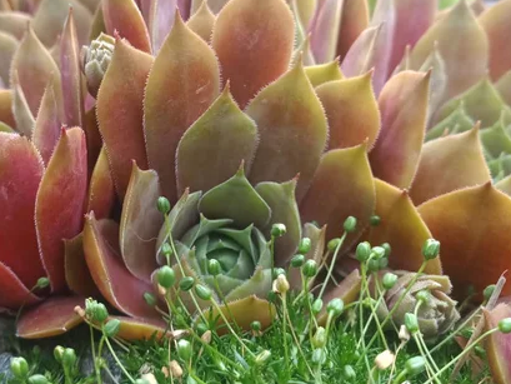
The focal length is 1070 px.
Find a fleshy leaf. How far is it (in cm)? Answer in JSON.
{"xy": [175, 99], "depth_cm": 23.0}
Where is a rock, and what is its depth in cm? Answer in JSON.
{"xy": [105, 373], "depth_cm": 23.0}
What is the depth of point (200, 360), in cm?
21.8
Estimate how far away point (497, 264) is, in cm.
23.3
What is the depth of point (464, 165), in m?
0.242
